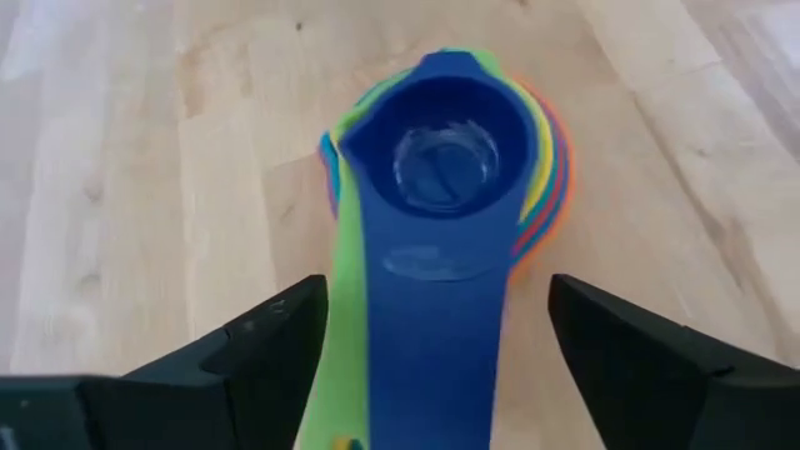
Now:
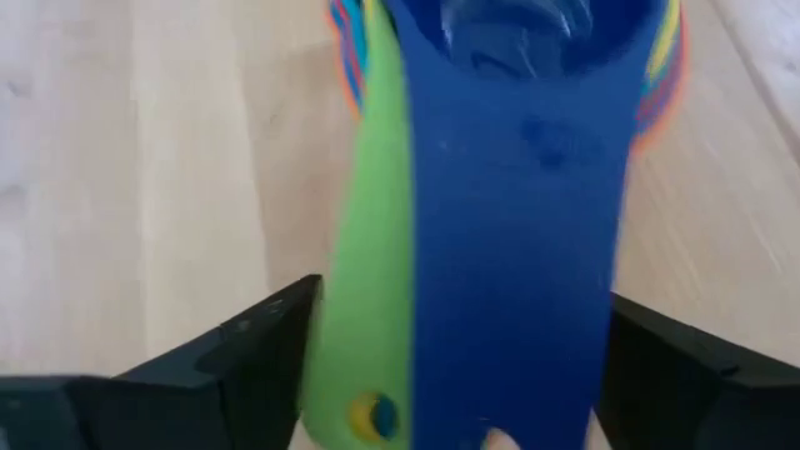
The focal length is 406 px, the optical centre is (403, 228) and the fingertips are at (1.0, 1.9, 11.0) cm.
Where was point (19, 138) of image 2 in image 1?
[94, 234]
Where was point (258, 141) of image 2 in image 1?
[275, 229]
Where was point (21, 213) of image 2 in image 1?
[97, 294]
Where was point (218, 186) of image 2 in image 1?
[245, 266]
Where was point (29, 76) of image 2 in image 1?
[101, 184]
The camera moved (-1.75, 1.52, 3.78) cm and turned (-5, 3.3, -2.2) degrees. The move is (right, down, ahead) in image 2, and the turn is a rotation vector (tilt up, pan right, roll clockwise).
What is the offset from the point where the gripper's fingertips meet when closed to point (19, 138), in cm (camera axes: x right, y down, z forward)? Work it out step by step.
In image 1: (94, 234)
Lens distortion: small
Without the rotation = (94, 234) rotated by (5, -3.3, 2.2) degrees = (55, 185)
Disparity in y = 185 − 138 = 47 px
Pixels from centre = 185 − 228 = -43 px
Depth = (focal length × move down − pixels from centre × move ahead) / disparity = (406 × 1.52 − (-43) × 3.78) / 47 = (617.12 − (-162.54)) / 47 = 779.66 / 47 = 16.6 cm
Right of the camera ≈ -15.9 cm
Down from the camera ≈ -3.8 cm
From the fingertips = (right, down, depth) − fingertips = (-15.9, -3.8, 16.6) − (1.0, 1.9, 11.0) = (-16.9, -5.7, 5.6) cm
Is that point where the fingertips would close? no
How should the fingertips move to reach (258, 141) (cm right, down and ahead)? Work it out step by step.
In image 1: (275, 229)
Lens distortion: small
Without the rotation = (275, 229) rotated by (5, -3.3, 2.2) degrees = (249, 188)
Disparity in y = 188 − 141 = 47 px
Pixels from centre = 188 − 228 = -40 px
Depth = (focal length × move down − pixels from centre × move ahead) / disparity = (406 × 1.52 − (-40) × 3.78) / 47 = (617.12 − (-151.2)) / 47 = 768.32 / 47 = 16.3 cm
Right of the camera = (x − centre x) × depth / focal length = (258 − 403) × 16.3 / 406 = -5.8 cm
Down from the camera = (y − centre y) × depth / focal length = (141 − 228) × 16.3 / 406 = -3.5 cm
From the fingertips = (right, down, depth) − fingertips = (-5.8, -3.5, 16.3) − (1.0, 1.9, 11.0) = (-6.8, -5.4, 5.3) cm
Is that point where the fingertips would close? no
